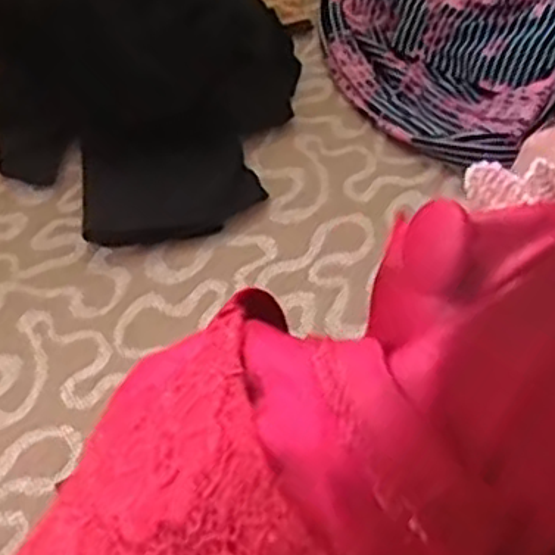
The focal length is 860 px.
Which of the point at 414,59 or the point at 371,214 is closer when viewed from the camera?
the point at 371,214

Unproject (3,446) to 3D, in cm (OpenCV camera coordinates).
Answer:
(-15.8, 9.7, 50.2)

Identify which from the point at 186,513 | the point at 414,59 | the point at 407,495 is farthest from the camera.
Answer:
the point at 414,59

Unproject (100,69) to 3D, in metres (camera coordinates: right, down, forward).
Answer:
(-0.124, -0.145, 0.593)

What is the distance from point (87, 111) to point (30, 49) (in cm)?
5.8

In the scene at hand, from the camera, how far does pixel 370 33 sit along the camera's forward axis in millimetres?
683

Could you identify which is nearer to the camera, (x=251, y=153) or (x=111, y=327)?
(x=111, y=327)

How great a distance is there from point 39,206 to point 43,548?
429 mm

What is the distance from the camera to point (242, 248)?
1.886 feet

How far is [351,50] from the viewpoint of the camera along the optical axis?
0.68 metres

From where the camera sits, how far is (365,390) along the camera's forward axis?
0.526 feet

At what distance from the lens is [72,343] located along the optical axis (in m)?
0.54

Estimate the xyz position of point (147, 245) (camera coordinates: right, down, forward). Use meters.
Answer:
(-0.088, -0.022, 0.582)

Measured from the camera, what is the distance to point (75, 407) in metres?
0.51

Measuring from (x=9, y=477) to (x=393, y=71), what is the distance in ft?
1.33

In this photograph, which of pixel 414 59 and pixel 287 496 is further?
pixel 414 59

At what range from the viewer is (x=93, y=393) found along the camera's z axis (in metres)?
0.52

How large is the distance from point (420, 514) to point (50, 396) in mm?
398

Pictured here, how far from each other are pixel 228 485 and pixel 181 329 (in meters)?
0.38

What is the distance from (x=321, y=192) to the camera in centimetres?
60.8

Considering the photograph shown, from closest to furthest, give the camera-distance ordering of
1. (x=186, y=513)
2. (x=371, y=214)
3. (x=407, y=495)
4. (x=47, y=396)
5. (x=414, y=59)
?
(x=407, y=495)
(x=186, y=513)
(x=47, y=396)
(x=371, y=214)
(x=414, y=59)

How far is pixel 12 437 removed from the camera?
50.5 centimetres

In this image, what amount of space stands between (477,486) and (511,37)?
22.13 inches
